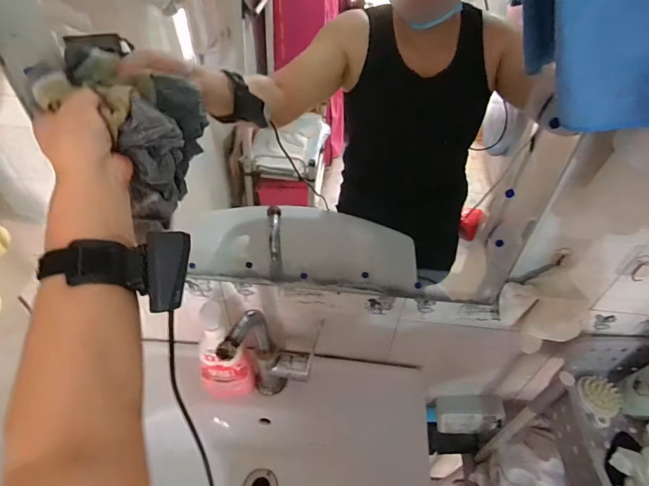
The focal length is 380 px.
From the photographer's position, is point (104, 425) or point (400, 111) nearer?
point (104, 425)

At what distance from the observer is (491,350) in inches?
27.94

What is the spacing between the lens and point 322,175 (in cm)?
230.0

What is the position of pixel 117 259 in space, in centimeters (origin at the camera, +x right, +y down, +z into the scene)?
(-16.6, 1.4, 32.3)

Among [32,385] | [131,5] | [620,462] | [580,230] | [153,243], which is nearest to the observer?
[32,385]

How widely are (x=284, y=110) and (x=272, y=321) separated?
14.92 inches

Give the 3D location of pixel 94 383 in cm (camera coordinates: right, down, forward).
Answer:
(-15.9, 9.9, 28.0)

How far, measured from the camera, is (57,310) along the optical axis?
0.29 m

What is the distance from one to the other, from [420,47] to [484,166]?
1.365 feet

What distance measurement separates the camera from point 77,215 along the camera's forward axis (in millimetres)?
321

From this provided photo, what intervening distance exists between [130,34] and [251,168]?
0.83 meters

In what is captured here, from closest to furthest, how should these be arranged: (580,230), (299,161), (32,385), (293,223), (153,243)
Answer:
1. (32,385)
2. (153,243)
3. (580,230)
4. (293,223)
5. (299,161)

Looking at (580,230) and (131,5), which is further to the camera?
(131,5)

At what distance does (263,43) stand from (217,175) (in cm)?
71.3

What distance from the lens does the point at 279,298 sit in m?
0.63

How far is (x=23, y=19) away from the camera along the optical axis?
373mm

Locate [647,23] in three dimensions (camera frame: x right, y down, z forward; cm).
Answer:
(22.0, -15.0, 23.7)

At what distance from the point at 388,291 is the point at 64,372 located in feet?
1.35

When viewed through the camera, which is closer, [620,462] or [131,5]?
[620,462]

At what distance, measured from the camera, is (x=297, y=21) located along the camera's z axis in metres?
1.69

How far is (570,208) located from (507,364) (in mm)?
402

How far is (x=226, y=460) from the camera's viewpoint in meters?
0.71

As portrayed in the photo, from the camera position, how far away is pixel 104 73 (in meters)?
0.43
